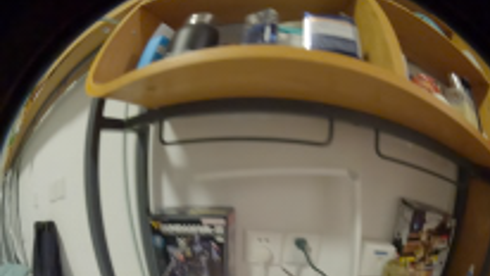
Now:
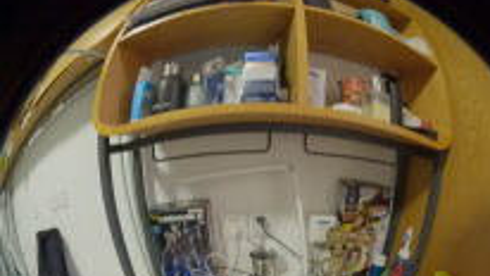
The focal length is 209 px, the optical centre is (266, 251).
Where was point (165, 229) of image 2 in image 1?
[169, 243]
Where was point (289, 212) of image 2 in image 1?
[340, 236]
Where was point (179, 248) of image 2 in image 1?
[186, 270]
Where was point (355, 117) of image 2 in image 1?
[454, 114]
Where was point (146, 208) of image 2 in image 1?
[148, 211]
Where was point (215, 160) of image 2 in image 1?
[246, 156]
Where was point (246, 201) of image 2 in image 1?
[283, 215]
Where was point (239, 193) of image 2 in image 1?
[275, 204]
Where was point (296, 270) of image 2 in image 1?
out of view
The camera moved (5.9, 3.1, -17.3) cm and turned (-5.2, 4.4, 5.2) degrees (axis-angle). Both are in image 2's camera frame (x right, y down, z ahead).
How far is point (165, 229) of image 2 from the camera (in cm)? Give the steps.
Match in image 1: (169, 243)
Lens distortion: too large to triangulate
Depth ~ 58.9 cm
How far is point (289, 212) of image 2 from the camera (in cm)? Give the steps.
Match in image 1: (340, 236)
Lens distortion: small
With the camera's turn undone = (340, 236) rotated by (5.2, -4.4, -5.2) degrees = (321, 211)
Shift in x = 321 - 289 = 32 px
Pixels from centre = 321 - 266 = 55 px
Depth = (focal length * move right - pixels from centre * move ahead) / shift = (209 * 5.9 - 55 * (-17.3)) / 32 = (1233.1 - (-951.5)) / 32 = 2184.6 / 32 = 68.3 cm
